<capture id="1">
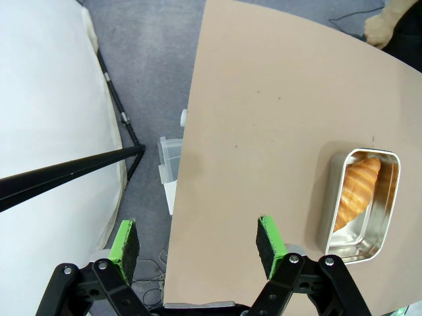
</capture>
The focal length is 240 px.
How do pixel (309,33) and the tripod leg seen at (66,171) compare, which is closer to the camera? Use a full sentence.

Depth-wise, of pixel (309,33) and the tripod leg seen at (66,171), the nearer is pixel (309,33).

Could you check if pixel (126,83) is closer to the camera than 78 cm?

nope

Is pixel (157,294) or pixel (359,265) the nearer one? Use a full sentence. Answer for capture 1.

Of pixel (157,294) and pixel (359,265), the camera is closer to pixel (359,265).

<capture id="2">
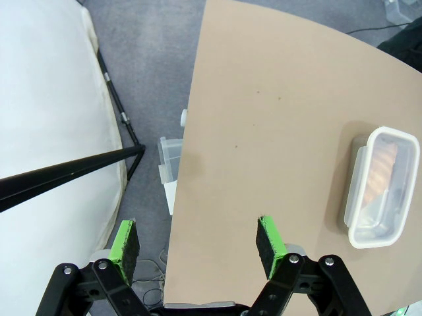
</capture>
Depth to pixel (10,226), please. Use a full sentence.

From the lens, pixel (10,226) is about 41.4 cm away.

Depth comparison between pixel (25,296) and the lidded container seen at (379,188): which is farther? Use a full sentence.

As for pixel (25,296) and the lidded container seen at (379,188), the farther away is pixel (25,296).

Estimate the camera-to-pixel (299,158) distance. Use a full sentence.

From where the picture was taken, pixel (299,158) is about 34.6 cm away.

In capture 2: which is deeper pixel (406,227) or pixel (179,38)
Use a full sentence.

Of the two, pixel (406,227) and pixel (179,38), the farther is pixel (179,38).

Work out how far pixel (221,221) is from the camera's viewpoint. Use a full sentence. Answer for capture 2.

Relative to the camera, pixel (221,221) sits at a depth of 35.2 cm.

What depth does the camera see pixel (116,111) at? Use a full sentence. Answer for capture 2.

The camera sees pixel (116,111) at a depth of 118.3 cm.

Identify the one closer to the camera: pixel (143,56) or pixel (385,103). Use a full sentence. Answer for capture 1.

For pixel (143,56) versus pixel (385,103), closer to the camera is pixel (385,103).

